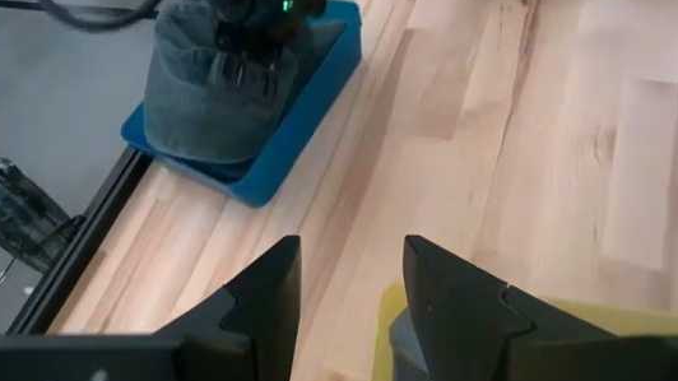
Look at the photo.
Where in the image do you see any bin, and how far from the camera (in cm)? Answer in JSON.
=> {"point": [287, 143], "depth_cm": 42.1}
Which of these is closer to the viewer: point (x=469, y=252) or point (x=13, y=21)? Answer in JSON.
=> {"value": "point (x=469, y=252)"}
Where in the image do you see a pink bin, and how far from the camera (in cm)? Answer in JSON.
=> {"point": null, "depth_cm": null}
